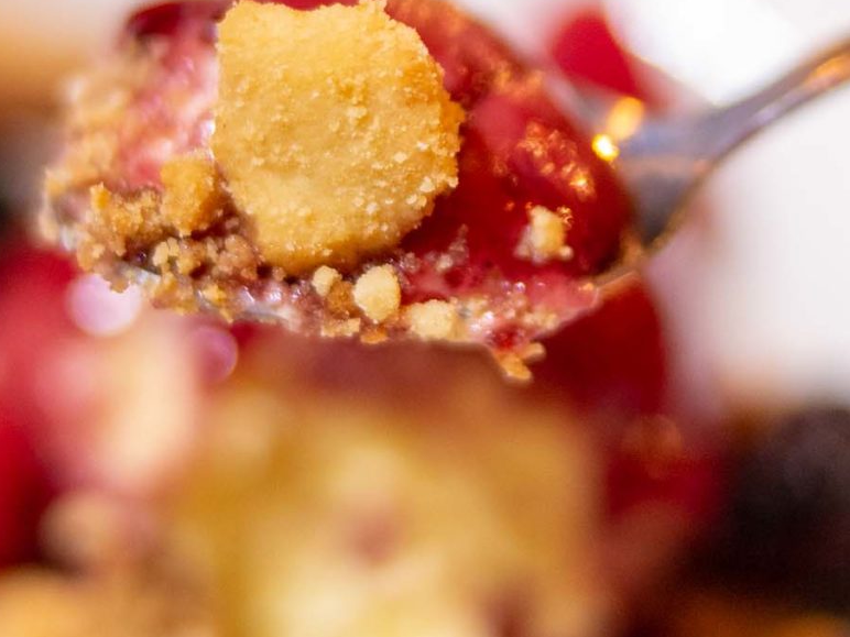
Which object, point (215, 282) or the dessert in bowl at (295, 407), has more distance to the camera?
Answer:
the dessert in bowl at (295, 407)
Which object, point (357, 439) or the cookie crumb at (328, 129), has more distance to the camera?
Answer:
point (357, 439)
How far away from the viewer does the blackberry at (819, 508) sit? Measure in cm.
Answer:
24.5 centimetres
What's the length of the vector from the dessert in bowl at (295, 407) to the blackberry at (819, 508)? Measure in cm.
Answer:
4.5 centimetres
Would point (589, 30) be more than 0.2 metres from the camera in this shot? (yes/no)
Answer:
yes
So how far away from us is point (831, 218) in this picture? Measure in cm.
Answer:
26.7 centimetres
